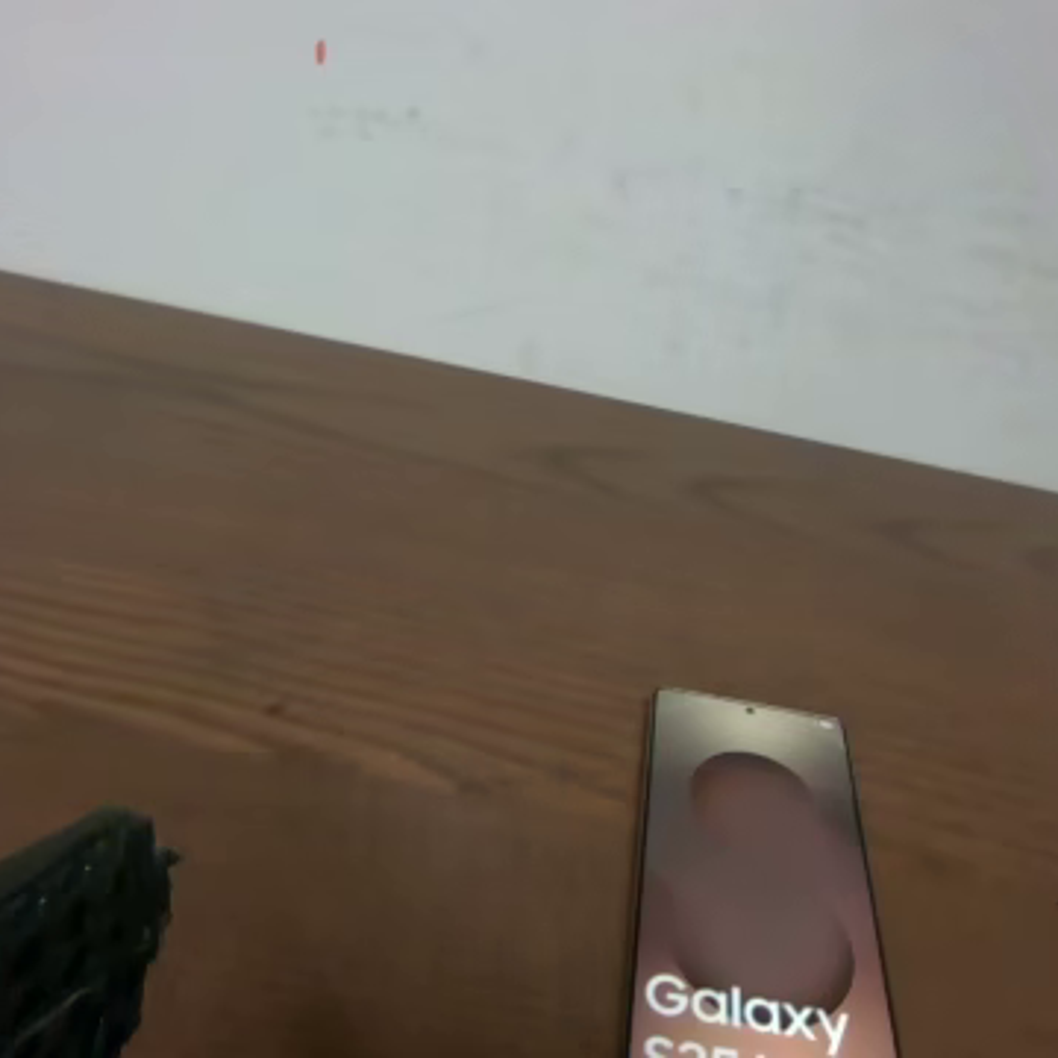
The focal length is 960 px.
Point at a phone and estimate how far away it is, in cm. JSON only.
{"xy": [759, 968], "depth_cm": 27.1}
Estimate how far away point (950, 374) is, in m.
0.60
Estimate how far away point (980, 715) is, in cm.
41.0
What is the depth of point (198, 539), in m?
0.40
